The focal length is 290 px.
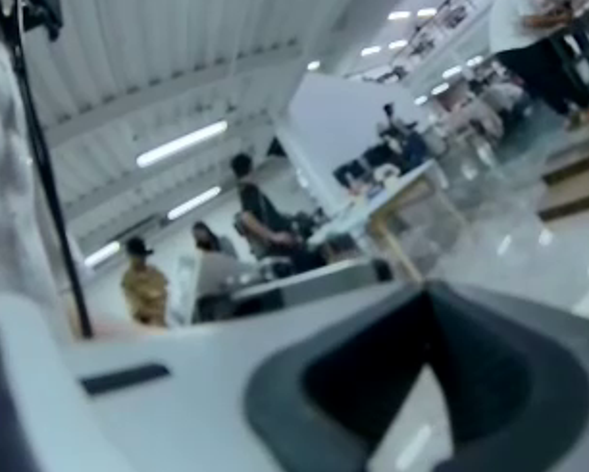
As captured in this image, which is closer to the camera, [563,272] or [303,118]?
[563,272]

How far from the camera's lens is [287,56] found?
3170mm

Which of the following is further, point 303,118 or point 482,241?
point 303,118

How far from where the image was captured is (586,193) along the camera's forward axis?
1.02 meters

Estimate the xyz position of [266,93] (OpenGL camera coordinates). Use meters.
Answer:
(-0.520, 2.010, -4.105)

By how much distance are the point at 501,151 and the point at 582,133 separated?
125.2cm

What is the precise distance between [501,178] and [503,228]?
57.7cm

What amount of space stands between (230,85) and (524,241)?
3.52 m

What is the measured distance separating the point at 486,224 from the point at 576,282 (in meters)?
1.23

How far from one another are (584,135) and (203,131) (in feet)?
13.17

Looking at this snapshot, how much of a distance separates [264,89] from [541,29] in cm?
362.9

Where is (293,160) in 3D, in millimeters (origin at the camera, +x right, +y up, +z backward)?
(-51, 1128, -4544)

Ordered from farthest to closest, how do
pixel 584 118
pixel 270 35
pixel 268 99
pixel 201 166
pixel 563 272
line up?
pixel 201 166 → pixel 268 99 → pixel 270 35 → pixel 584 118 → pixel 563 272

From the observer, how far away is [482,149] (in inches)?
103.44

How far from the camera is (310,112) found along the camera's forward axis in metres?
4.66

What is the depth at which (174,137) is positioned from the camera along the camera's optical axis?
11.836 feet

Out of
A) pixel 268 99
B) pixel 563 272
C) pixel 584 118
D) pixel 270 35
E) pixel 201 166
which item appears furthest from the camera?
pixel 201 166

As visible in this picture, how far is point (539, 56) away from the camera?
1.21 metres

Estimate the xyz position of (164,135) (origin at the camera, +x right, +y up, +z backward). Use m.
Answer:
(-1.697, 1.136, -3.722)

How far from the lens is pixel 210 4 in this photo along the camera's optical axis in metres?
2.03

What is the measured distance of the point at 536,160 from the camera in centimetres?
159.6

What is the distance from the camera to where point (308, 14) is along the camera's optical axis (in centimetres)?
266.6
